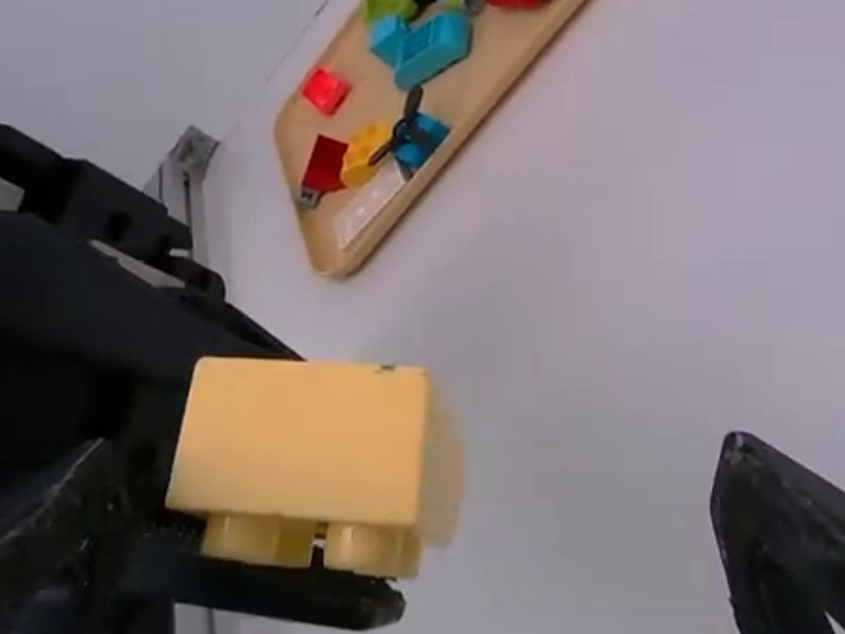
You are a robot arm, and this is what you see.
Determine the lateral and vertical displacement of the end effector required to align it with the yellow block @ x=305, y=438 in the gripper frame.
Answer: Left: 1.4 centimetres, up: 0.8 centimetres
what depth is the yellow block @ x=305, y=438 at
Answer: 9.0 centimetres
